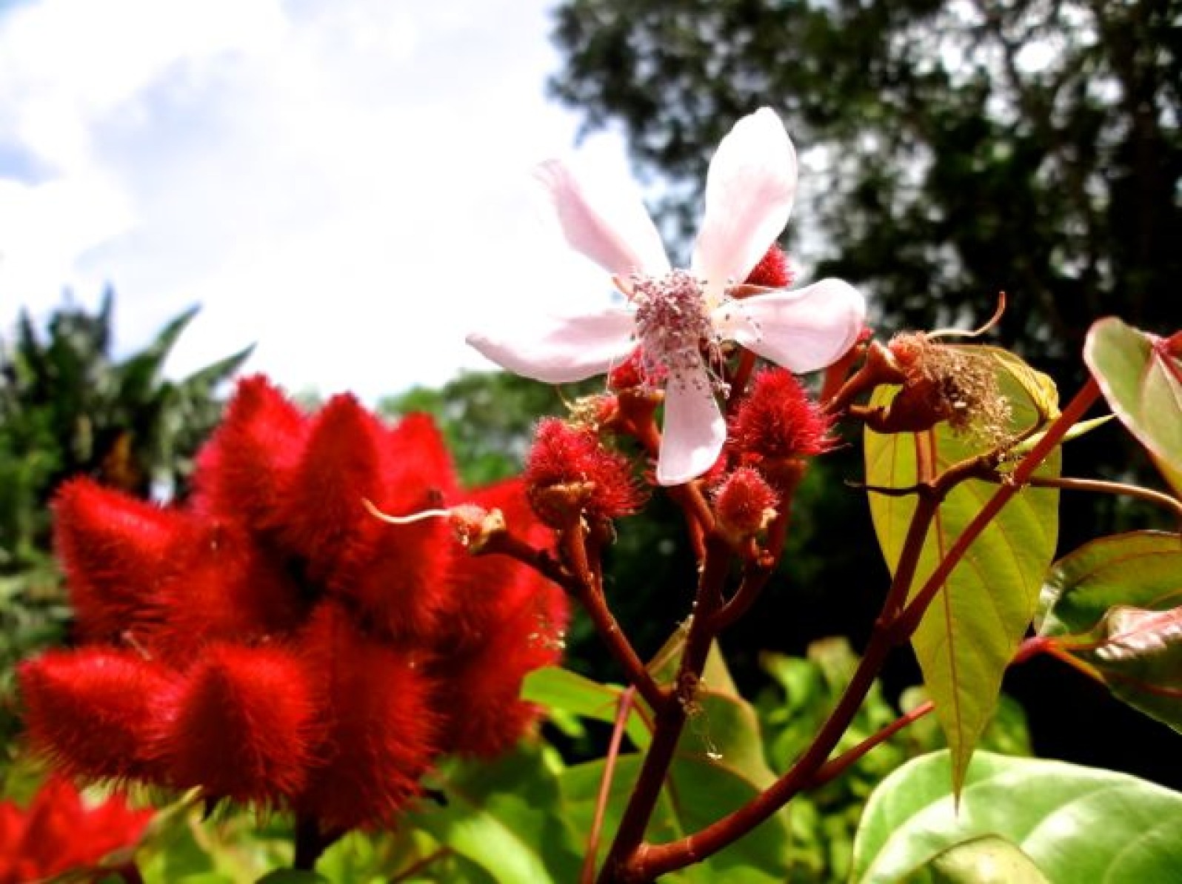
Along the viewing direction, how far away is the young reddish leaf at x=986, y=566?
roughly 10.1 inches
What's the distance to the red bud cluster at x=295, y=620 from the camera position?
roughly 12.8 inches
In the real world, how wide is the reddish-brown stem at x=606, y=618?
roughly 0.1 inches
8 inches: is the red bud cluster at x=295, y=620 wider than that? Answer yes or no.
no
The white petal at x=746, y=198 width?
roughly 0.4 inches
